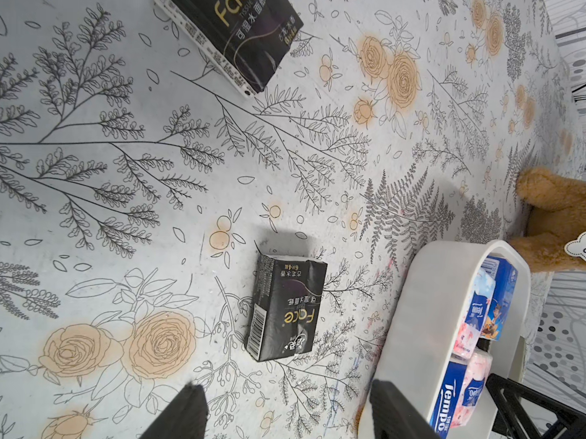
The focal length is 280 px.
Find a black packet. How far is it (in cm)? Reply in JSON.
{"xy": [288, 292], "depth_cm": 18.0}
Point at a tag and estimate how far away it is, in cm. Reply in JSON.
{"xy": [584, 247], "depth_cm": 36.7}
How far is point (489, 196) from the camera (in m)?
0.376
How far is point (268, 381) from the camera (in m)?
0.215
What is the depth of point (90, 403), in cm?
14.9
